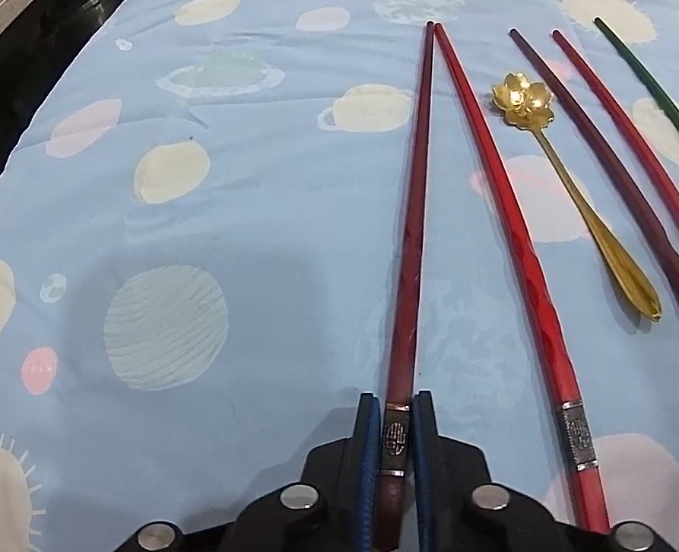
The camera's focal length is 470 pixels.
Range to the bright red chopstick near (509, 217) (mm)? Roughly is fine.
154
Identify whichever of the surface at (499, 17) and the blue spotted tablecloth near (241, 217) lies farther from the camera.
surface at (499, 17)
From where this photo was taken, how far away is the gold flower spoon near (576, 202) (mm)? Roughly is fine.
157
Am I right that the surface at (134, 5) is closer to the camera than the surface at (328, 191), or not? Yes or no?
No.
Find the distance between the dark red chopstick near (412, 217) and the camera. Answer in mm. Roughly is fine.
161
